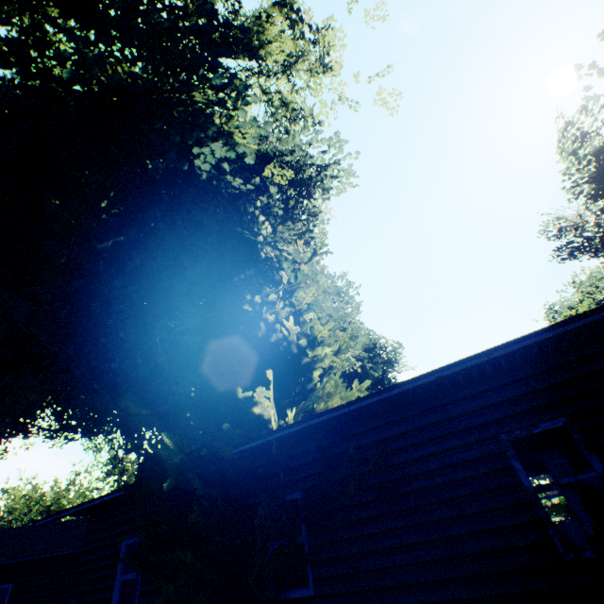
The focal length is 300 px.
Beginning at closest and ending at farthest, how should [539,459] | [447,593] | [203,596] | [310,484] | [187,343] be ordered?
[447,593] → [203,596] → [310,484] → [187,343] → [539,459]

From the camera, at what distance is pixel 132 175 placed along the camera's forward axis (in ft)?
26.1

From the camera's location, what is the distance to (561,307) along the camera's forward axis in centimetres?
6538

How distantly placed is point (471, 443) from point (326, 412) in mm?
2516

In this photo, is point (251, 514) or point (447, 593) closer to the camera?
point (447, 593)

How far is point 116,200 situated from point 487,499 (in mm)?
10353

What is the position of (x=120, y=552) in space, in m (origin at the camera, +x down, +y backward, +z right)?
(6.90, -8.32, -5.01)

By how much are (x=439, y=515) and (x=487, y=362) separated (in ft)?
8.71

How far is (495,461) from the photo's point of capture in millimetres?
4883

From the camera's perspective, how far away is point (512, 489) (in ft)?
15.1

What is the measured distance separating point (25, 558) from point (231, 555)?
17322 mm

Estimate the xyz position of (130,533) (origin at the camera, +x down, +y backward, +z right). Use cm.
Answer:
(647, -844, -479)

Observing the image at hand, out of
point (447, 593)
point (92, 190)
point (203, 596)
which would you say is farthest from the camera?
point (92, 190)

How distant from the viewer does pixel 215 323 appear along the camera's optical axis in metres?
8.79

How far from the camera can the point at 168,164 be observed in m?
6.98

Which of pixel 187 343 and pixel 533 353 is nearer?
pixel 533 353

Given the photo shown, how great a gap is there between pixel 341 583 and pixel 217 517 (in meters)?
2.54

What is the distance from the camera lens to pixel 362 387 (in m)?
9.05

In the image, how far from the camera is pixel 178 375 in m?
11.7

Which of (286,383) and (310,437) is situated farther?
(286,383)

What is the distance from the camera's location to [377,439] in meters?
6.04

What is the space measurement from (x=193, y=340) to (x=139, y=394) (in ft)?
14.1

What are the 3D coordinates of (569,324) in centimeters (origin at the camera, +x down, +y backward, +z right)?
(31, -418, 371)
